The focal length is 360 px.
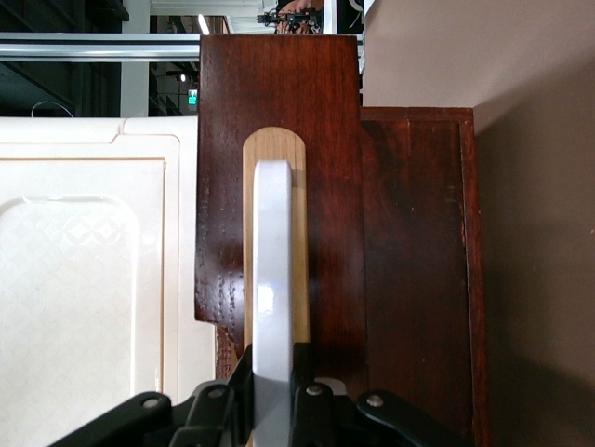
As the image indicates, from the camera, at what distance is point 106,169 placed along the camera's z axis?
0.926ft

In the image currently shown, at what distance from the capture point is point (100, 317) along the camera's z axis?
0.279 m

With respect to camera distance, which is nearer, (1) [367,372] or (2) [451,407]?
(1) [367,372]

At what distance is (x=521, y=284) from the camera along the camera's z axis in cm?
22.2

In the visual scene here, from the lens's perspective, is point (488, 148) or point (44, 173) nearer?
point (488, 148)

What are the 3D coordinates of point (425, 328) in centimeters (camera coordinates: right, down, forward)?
(9.5, 7.6, 27.4)

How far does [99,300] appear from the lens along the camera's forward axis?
0.280 meters

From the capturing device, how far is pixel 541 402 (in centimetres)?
20.6

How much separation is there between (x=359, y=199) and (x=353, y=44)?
75mm

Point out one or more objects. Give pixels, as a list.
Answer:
- pale wood strip (299, 279)

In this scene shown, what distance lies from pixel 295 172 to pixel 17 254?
0.251 meters

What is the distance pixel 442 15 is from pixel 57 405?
46.2cm

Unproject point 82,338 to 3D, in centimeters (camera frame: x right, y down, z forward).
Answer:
(-16.9, 8.5, 27.8)

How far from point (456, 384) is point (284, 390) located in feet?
0.661

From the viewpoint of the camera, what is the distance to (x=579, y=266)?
0.175 m

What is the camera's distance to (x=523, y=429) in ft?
0.735

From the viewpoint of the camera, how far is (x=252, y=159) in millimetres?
171

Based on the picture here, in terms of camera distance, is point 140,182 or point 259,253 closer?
point 259,253
